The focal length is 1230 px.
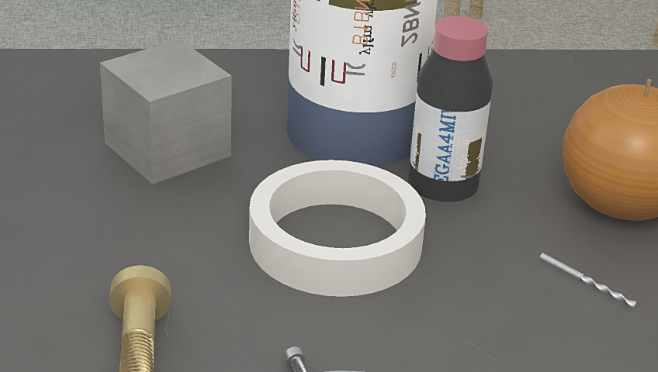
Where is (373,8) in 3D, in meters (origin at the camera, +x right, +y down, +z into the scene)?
(0.025, -0.101, 0.700)

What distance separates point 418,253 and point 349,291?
49mm

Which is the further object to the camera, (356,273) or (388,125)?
(388,125)

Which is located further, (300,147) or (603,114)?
(300,147)

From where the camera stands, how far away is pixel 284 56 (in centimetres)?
87.9

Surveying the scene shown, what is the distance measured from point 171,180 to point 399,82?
0.487 feet

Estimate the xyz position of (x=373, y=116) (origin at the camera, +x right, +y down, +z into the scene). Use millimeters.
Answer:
(27, -42, 740)

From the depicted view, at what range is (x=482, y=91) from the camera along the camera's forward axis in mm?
698

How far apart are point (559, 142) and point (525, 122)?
30 mm

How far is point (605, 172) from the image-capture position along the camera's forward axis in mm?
688

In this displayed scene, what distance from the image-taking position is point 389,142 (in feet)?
2.479

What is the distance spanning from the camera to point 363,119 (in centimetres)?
74.1

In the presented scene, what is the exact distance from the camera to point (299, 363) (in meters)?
0.598

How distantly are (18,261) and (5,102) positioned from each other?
17.5 centimetres

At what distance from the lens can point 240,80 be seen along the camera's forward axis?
2.775 feet

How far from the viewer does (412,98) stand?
748mm

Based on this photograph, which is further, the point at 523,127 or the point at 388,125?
the point at 523,127
